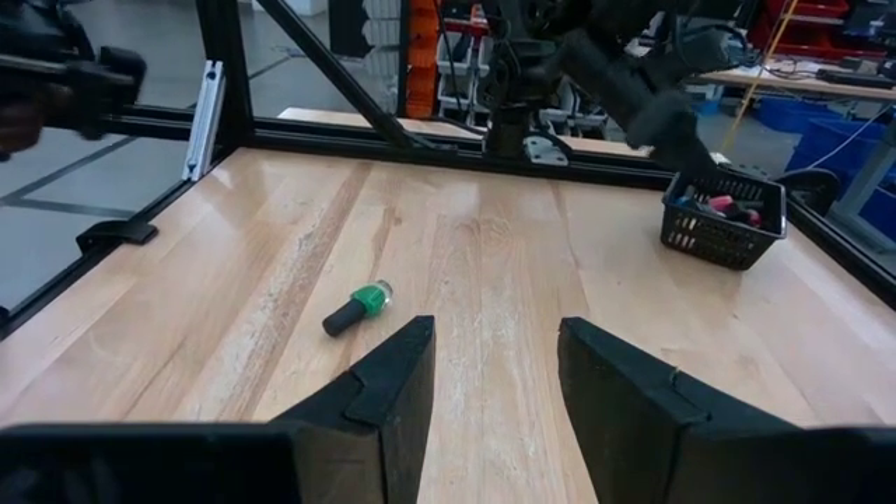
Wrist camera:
What direction, left or right, puts the gripper in line with the black basket at pixel (707,237)? right
tcp to the black basket at pixel (707,237) along the approach axis, how far
I need it in cm. Just the number. 33.3
